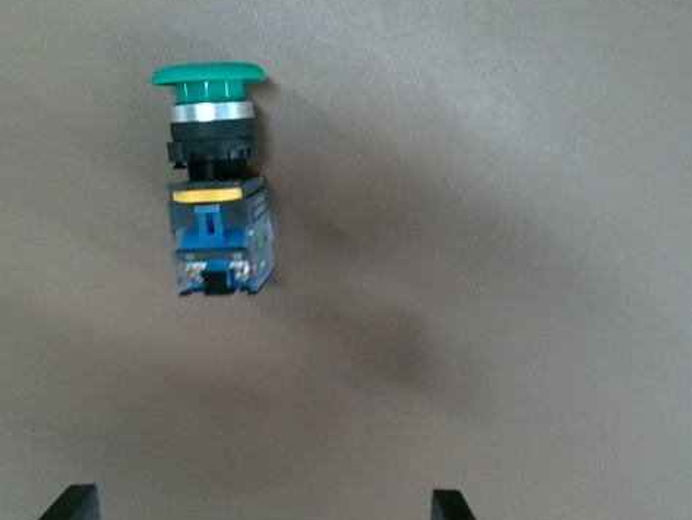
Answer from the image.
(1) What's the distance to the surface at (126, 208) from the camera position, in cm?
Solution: 23 centimeters
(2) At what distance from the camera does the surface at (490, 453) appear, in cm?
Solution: 25 centimeters
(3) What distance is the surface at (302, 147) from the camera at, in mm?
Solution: 221 millimeters
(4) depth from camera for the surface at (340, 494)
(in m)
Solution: 0.26 meters
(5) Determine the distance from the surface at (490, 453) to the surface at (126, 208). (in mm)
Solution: 188 millimeters
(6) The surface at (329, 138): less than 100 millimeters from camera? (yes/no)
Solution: No
